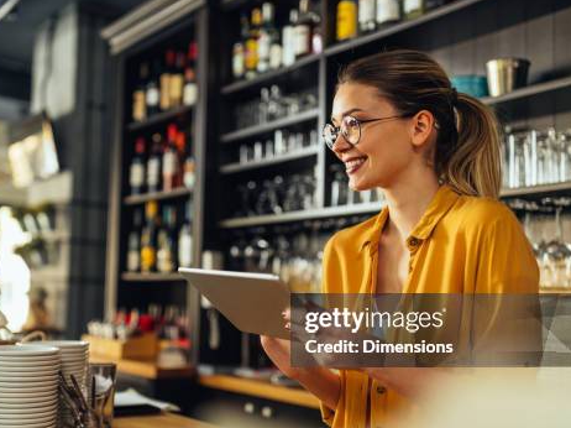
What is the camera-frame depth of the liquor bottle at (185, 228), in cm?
353.3
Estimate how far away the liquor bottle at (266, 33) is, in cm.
311.3
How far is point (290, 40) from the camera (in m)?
2.998
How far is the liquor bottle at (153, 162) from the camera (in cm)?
383.2
